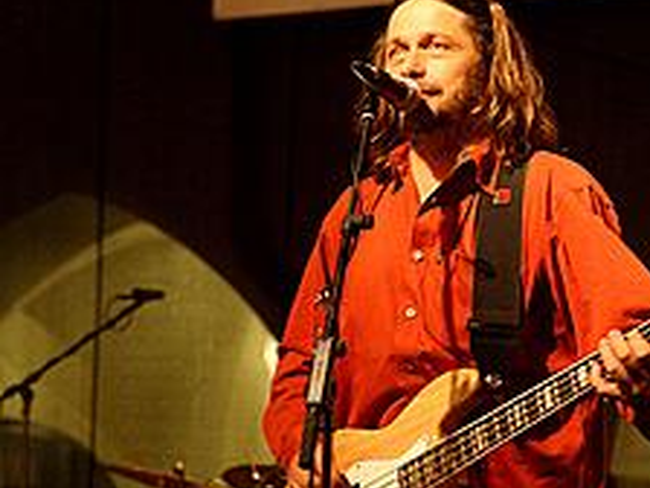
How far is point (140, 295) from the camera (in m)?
8.57
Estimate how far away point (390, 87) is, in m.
3.25
